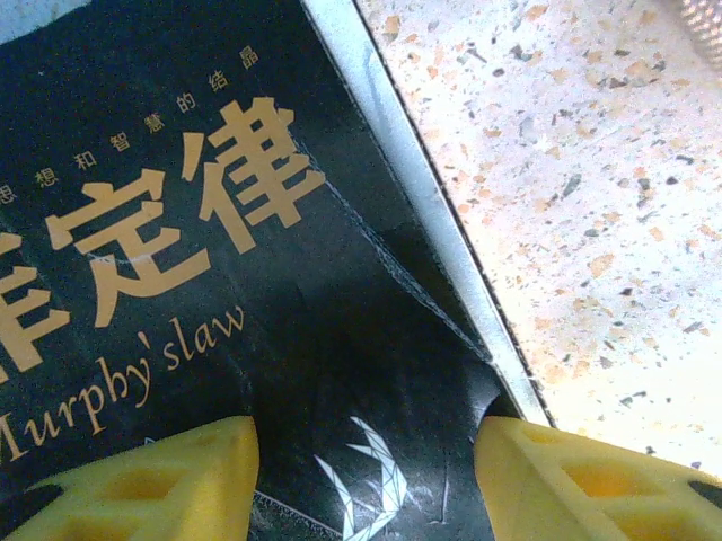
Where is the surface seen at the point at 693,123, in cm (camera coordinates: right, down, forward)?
(5.8, -2.7, 7.7)

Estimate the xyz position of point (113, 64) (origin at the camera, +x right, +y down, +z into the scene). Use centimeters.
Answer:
(-5.0, -4.3, 8.8)

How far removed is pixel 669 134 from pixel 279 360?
8.4 centimetres

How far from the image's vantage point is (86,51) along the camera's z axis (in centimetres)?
8.9

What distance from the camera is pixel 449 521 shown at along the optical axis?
0.093 m

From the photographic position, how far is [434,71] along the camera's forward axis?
90mm

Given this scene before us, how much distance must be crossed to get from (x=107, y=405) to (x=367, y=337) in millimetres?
55

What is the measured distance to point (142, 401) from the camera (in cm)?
9.0

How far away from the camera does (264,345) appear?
0.294 feet

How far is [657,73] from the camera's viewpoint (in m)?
0.077

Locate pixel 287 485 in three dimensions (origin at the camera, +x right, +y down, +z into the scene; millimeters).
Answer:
(-16, 44, 92)

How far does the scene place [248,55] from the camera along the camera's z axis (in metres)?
0.088

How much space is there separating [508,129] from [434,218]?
0.075ft

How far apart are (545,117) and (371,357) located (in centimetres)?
5.8

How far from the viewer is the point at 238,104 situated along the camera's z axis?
88 millimetres

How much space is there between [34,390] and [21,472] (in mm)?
17

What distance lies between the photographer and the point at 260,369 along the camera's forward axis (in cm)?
9.0

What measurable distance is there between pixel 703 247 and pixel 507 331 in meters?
0.039

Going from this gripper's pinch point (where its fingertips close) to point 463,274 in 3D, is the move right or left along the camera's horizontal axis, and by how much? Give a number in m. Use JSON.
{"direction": "right", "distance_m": 0.021}

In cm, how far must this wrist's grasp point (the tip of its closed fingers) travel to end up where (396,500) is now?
1.4

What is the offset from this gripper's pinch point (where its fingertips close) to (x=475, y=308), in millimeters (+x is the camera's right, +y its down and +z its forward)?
(24, -27, 5)
